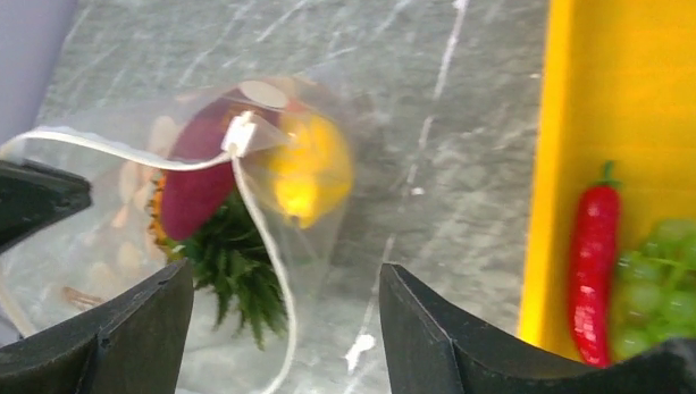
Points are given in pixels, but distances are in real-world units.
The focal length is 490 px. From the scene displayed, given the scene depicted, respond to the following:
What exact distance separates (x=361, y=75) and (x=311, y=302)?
0.662ft

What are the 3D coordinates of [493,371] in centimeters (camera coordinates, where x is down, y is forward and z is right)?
(2.3, 6.6, 1.9)

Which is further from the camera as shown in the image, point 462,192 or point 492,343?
point 462,192

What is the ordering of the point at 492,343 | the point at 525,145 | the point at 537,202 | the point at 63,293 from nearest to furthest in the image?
the point at 492,343, the point at 63,293, the point at 537,202, the point at 525,145

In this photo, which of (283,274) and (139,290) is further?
(283,274)

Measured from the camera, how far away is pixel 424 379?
0.093 meters

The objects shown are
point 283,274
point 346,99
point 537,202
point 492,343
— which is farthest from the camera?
point 346,99

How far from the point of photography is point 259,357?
1.371 ft

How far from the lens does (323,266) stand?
40.3 cm

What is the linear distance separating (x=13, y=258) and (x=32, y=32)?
1.613 feet

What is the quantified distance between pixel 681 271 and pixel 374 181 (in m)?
0.214

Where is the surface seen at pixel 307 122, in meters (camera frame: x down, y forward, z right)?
(-0.049, 0.324, -0.027)

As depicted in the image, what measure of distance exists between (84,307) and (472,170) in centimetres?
28.6

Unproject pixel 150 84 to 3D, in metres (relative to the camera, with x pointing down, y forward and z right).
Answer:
(-0.126, 0.538, -0.222)

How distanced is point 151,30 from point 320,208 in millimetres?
376

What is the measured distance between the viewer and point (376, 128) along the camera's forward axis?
423mm

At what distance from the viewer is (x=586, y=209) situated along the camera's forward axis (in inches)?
12.74

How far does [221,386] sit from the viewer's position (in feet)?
1.395

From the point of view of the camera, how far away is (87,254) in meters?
0.287

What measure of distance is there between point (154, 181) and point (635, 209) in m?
0.314

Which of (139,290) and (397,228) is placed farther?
(397,228)

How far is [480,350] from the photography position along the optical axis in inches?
3.17

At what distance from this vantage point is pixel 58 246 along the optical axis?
268 mm
